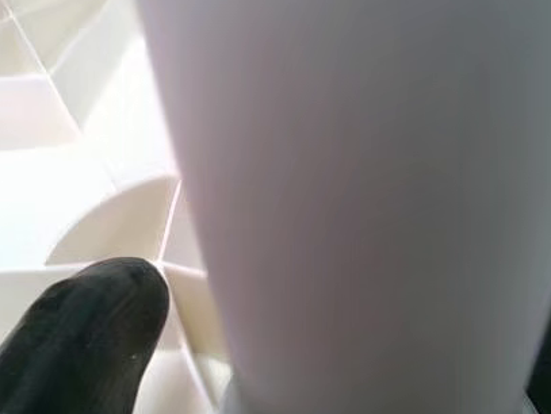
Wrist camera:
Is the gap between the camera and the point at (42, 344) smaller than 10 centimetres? yes
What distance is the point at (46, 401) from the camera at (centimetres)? ~6.0 centimetres
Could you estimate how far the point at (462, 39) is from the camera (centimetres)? ~4.4 centimetres
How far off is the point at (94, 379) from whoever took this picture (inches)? ~2.7 inches
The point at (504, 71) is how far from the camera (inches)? ~1.9 inches
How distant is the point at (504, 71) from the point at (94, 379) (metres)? ~0.057 metres
